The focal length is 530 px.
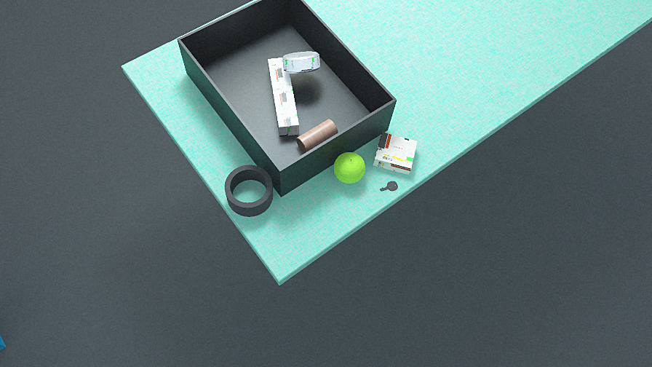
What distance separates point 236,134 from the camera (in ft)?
3.815

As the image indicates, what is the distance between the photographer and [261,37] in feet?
4.336

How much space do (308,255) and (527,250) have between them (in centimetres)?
118.7

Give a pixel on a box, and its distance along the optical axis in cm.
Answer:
[395,153], 116.1 cm

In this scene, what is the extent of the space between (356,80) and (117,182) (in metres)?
1.182

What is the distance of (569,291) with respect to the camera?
189.9 cm

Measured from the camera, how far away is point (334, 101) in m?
1.248

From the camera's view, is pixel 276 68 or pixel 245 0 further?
pixel 245 0

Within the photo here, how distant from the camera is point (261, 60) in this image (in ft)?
4.229

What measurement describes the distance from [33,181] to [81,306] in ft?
1.763

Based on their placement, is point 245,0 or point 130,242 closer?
point 130,242

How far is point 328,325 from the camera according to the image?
179.5 centimetres

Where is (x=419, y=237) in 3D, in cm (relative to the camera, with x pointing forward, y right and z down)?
(196.0, 34.8, 19.9)

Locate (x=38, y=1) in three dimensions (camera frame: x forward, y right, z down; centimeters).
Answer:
(235.9, -129.0, -81.7)

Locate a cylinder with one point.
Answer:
(316, 135)

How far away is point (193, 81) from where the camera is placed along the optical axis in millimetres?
1244

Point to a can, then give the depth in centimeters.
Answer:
(301, 62), 116.3 centimeters

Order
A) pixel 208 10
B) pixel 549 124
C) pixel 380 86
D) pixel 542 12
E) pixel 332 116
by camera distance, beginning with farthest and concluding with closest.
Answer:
pixel 208 10, pixel 549 124, pixel 542 12, pixel 332 116, pixel 380 86

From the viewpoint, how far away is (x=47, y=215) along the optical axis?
191.3cm

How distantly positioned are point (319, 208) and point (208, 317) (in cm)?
86.1
